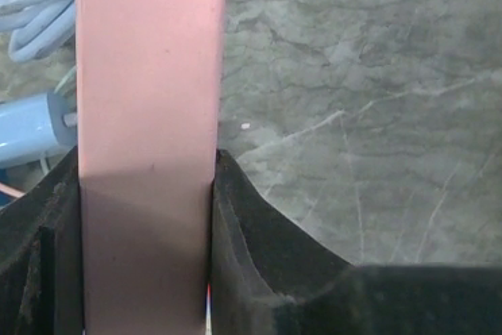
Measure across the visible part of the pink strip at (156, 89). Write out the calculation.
Actual span ~ 2.6 cm
Edge pixels: (78, 89), (219, 89)
Apparent span = 219 - 78 = 141 px
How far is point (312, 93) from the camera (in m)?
0.285
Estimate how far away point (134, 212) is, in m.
0.117
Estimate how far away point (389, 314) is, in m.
0.031
